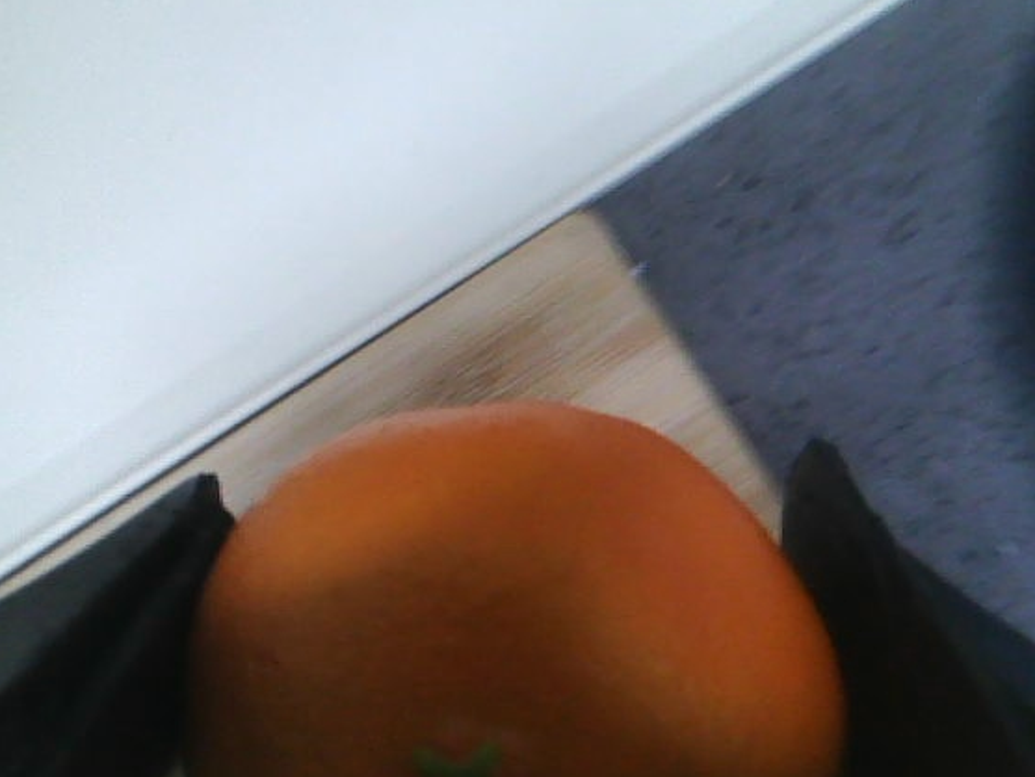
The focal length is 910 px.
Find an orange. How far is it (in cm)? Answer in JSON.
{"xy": [500, 616], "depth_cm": 8.0}
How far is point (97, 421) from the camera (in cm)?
21.3
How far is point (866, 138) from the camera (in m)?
0.218
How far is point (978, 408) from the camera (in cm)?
20.4
